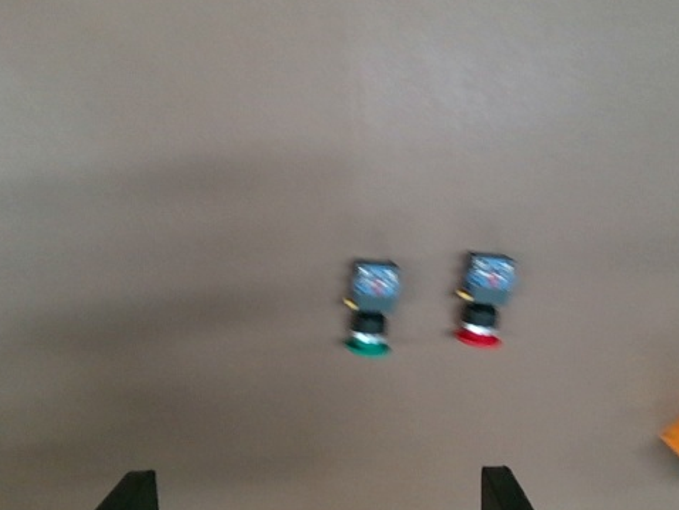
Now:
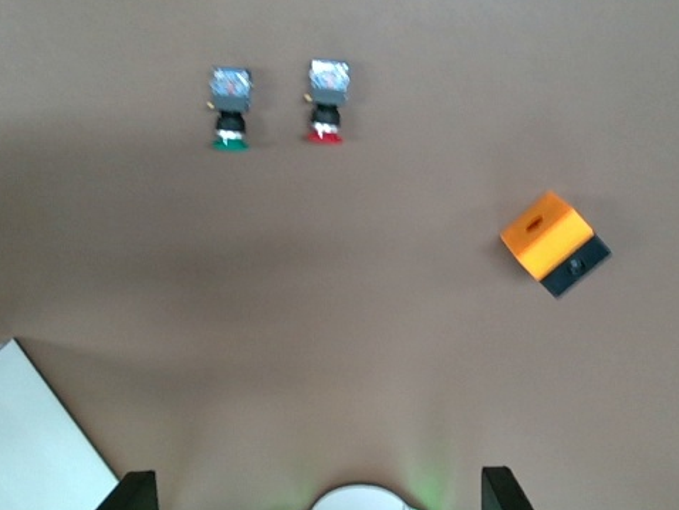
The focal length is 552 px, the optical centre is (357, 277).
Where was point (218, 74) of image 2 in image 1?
[363, 271]
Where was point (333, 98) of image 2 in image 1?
[495, 299]
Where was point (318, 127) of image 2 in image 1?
[473, 328]
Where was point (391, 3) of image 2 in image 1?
[559, 192]
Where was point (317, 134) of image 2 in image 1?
[470, 335]
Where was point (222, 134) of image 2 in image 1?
[360, 337]
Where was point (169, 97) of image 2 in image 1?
[295, 290]
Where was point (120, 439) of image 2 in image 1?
out of view
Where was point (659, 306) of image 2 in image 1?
out of view
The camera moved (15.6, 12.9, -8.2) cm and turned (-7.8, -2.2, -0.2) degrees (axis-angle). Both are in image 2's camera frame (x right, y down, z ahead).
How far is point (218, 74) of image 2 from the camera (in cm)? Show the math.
Same point in image 1: (363, 271)
Lens distortion: small
Corrected for the turn = (363, 271) rotated by (7.8, 2.2, 0.2) degrees = (385, 195)
Shift in x = 385 - 218 = 167 px
Pixels from centre = 385 - 357 = 28 px
Depth = (focal length × move right - pixels from centre × move ahead) / shift = (552 × 15.6 - 28 × (-8.2)) / 167 = (8611.2 - (-229.6)) / 167 = 8840.8 / 167 = 52.9 cm
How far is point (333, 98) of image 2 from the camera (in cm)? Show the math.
Same point in image 1: (495, 299)
Lens distortion: small
Corrected for the turn = (495, 299) rotated by (7.8, 2.2, 0.2) degrees = (518, 224)
Shift in x = 518 - 333 = 185 px
Pixels from centre = 518 - 357 = 161 px
Depth = (focal length × move right - pixels from centre × move ahead) / shift = (552 × 15.6 - 161 × (-8.2)) / 185 = (8611.2 - (-1320.2)) / 185 = 9931.4 / 185 = 53.7 cm
